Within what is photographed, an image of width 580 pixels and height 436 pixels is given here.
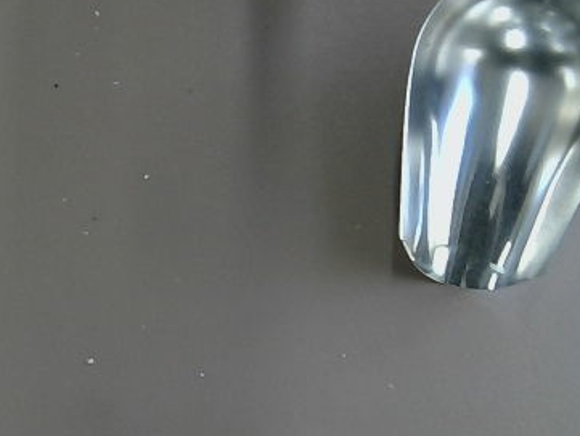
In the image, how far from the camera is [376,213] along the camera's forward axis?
37.2cm

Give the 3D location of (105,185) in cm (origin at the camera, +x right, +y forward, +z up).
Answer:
(-9.4, 37.5, 1.6)

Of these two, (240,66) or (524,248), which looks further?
(240,66)

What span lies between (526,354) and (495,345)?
0.01 m

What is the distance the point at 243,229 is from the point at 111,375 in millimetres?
97

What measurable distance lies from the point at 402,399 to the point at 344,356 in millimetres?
34

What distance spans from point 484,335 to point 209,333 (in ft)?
0.44

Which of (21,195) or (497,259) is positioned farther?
(21,195)

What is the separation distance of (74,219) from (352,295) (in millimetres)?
145

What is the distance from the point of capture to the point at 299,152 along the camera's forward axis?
37.8 cm

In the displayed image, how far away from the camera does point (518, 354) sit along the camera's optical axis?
35.9 centimetres

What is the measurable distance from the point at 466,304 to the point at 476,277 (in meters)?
0.02

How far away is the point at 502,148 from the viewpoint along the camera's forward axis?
0.35m

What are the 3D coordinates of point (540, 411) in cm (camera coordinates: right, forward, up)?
(11.9, 35.4, -9.2)

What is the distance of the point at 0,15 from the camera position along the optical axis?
0.39 m

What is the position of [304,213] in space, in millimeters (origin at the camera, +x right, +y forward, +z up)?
(7, 372, 2)

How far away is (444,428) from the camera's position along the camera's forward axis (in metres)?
0.35

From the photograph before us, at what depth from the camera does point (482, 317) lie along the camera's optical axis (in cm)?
36.2

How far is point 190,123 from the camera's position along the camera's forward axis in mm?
381

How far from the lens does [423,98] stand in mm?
348
